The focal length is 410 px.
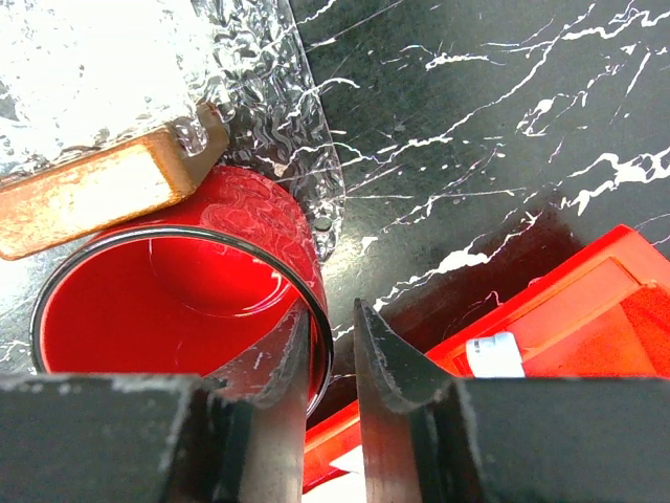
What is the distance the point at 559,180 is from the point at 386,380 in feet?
0.587

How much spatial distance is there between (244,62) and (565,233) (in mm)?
184

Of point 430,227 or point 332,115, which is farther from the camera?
point 430,227

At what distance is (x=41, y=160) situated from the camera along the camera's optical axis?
0.111 meters

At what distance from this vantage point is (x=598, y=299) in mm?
192

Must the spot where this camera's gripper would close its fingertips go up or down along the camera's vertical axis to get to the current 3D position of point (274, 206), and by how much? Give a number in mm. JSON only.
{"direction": "up", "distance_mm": 37}

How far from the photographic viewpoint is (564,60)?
18.2 centimetres

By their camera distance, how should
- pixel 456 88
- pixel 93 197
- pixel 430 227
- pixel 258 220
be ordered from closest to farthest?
1. pixel 93 197
2. pixel 258 220
3. pixel 456 88
4. pixel 430 227

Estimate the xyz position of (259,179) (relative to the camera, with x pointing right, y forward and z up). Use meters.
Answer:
(-0.033, 0.170, 0.032)

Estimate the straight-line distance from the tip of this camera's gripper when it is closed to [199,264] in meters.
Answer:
0.076

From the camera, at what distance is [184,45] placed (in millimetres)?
164

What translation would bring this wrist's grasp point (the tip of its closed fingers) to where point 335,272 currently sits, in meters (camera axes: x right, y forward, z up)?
(0.000, 0.069, 0.010)

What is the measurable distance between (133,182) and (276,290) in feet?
0.337

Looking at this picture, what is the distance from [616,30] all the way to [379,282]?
6.21 inches

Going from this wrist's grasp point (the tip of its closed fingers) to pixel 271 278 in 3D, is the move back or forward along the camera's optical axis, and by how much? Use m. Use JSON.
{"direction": "forward", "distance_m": 0.047}

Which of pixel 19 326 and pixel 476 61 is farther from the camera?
pixel 19 326

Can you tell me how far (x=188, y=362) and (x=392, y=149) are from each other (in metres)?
0.131

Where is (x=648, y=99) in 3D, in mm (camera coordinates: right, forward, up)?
(148, 193, 75)

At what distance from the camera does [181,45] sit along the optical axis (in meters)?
0.164

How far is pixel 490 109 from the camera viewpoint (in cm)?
18.8

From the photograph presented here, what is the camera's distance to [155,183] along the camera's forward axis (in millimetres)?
106

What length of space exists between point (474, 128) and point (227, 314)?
0.486ft

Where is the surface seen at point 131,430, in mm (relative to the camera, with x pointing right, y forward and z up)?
(-16, 32, -14)

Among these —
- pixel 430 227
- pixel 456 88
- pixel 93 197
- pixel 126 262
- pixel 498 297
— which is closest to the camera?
pixel 93 197

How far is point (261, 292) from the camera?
19.9 cm

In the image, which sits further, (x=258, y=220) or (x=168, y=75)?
(x=258, y=220)

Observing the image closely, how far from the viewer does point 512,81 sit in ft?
0.603
